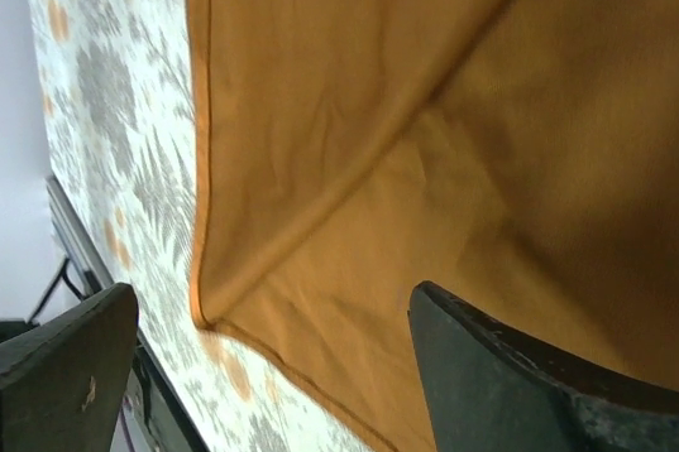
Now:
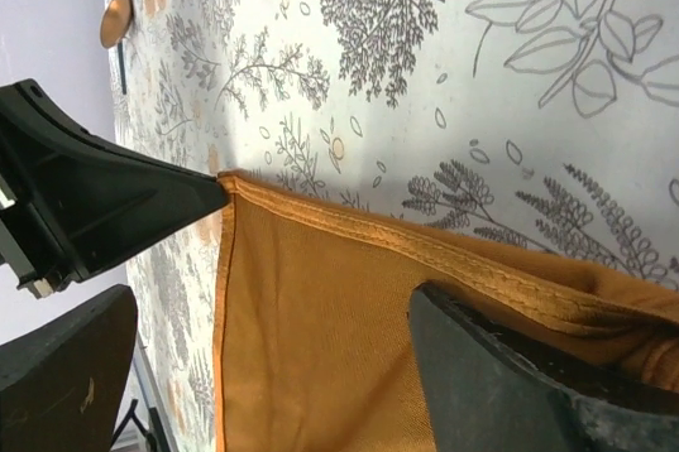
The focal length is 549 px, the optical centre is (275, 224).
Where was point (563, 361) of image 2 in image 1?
on the gripper
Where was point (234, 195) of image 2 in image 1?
out of view
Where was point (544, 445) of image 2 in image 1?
on the gripper
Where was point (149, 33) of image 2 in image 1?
out of view
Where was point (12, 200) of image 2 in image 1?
out of view
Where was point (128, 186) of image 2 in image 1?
out of view
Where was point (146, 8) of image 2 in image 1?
out of view
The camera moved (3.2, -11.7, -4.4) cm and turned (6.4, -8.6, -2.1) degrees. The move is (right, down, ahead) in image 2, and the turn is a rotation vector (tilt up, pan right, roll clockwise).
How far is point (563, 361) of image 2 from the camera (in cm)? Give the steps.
Match in image 1: it moves with the camera, so can't triangulate
Estimated depth ≈ 8.9 cm
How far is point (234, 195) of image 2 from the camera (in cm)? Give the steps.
Match in image 1: out of view, so can't triangulate
Estimated depth ≈ 27.6 cm
